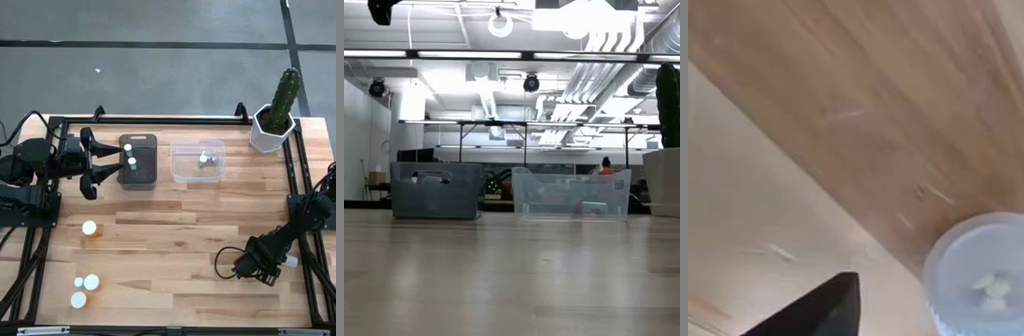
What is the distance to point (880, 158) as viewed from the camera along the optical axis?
8.7 cm

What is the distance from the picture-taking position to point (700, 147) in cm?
8.5

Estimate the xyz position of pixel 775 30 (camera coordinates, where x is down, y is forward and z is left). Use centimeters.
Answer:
(-1.9, 7.2, 1.1)

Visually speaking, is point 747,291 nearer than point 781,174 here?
No

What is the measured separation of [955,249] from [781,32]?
0.174 ft

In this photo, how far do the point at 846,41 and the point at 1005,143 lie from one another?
34mm

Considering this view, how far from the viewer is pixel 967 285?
0.10m

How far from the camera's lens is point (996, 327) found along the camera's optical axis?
93 millimetres

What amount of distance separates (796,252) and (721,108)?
0.120 ft

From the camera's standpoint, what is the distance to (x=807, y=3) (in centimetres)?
6.9

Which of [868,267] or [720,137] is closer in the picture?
[720,137]

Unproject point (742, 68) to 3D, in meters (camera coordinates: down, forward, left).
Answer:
(-0.014, 0.076, 0.016)

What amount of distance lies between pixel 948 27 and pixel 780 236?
0.172 feet

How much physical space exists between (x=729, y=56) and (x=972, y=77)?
0.04 metres

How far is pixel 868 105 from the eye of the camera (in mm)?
80

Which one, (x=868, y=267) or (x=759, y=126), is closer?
(x=759, y=126)

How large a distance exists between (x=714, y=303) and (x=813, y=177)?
1.74 inches

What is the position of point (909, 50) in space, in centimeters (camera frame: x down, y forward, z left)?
(-1.8, 7.4, -0.8)

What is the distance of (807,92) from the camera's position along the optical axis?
0.08 m

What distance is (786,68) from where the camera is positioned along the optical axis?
76 mm

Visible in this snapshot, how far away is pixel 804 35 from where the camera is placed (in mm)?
72
